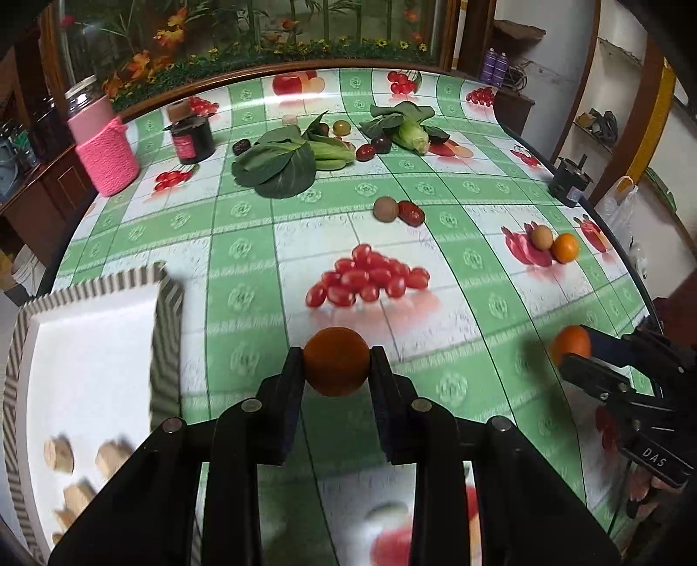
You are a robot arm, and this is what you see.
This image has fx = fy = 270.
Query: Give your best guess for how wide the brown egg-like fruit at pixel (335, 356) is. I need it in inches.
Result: 1.1 inches
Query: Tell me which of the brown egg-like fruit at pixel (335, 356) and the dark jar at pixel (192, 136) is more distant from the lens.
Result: the dark jar
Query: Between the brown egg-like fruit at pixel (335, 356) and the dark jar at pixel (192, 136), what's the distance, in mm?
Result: 332 millimetres
